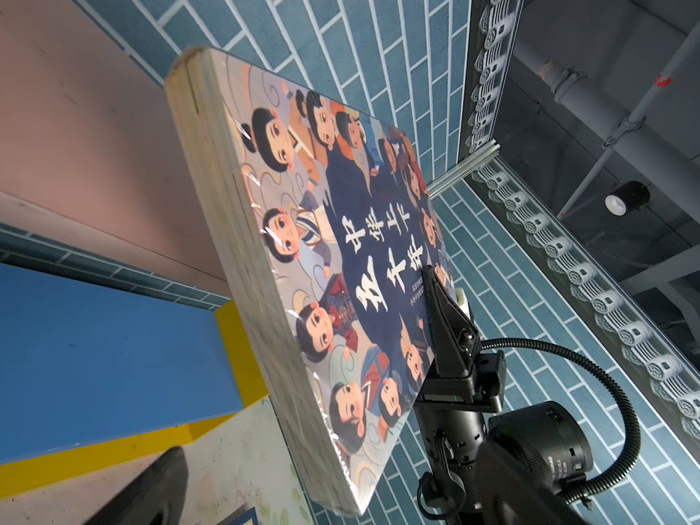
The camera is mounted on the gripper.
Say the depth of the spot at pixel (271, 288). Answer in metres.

0.100 metres

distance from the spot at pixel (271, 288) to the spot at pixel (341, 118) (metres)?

0.116 metres

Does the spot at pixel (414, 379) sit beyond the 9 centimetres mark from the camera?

Yes

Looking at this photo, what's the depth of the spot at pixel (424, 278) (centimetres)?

22.8 centimetres

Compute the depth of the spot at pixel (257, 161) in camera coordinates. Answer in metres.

0.104 metres

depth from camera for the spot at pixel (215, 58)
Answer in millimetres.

96 millimetres

